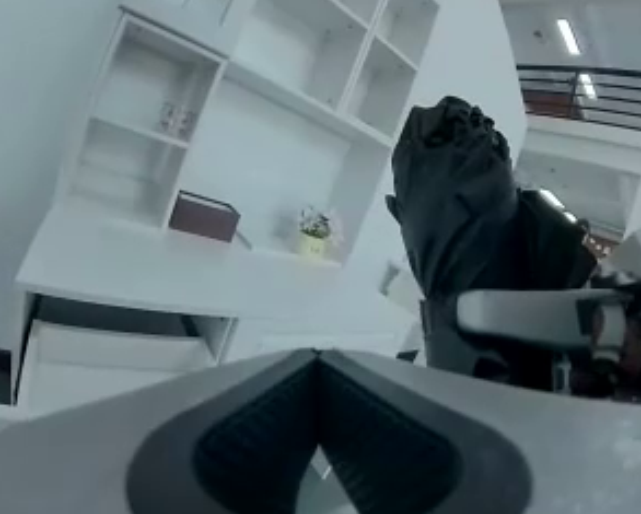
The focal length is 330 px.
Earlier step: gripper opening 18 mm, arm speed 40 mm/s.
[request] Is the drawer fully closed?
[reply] No, it's open.
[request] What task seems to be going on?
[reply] The gripper seems to be working near a white desk with an open drawer, though the exact task isn't clear.
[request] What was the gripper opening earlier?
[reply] The gripper opening was 18 mm.
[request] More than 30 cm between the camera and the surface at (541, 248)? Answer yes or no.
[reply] No
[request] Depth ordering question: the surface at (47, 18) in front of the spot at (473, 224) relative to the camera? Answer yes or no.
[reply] No
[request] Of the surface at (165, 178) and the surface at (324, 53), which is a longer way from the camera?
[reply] The surface at (324, 53)
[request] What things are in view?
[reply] In view are a white desk with shelves, a dark brown box, flowers in a yellow pot, a black draped shape, a railing, ceiling lights and gripper jaws.
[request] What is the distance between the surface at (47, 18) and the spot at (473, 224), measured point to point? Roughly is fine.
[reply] 108 cm
